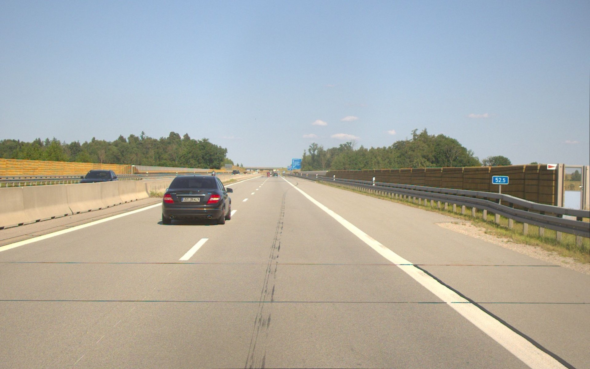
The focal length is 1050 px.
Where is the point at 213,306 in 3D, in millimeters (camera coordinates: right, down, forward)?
(-871, 1377, 11578)

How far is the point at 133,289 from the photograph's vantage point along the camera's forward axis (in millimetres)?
13287

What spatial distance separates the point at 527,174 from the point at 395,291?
79.4ft

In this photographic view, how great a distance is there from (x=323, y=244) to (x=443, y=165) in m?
36.0

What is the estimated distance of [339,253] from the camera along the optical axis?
19194 mm

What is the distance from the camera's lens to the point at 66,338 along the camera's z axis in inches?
369

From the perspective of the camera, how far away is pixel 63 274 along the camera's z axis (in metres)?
14.9

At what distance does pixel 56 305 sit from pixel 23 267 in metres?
4.61

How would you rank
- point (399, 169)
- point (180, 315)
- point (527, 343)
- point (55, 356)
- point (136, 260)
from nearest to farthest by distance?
point (55, 356), point (527, 343), point (180, 315), point (136, 260), point (399, 169)

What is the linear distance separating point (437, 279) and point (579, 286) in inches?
75.7

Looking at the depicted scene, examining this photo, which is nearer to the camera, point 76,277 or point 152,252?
point 76,277

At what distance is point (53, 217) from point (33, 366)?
903 inches

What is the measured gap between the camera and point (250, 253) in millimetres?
19172

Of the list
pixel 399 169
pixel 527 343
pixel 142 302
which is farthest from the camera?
pixel 399 169

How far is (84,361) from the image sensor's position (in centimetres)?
821

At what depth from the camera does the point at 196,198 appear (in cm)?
2720

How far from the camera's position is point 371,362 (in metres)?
8.35

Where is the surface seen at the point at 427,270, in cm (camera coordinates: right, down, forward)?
(205, 136, 1600)

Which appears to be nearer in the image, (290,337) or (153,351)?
(153,351)

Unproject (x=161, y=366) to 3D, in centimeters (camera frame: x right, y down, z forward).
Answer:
(-101, 142, 809)

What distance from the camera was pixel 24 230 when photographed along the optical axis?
82.1ft

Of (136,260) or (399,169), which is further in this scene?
(399,169)

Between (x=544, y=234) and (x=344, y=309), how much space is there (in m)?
15.4
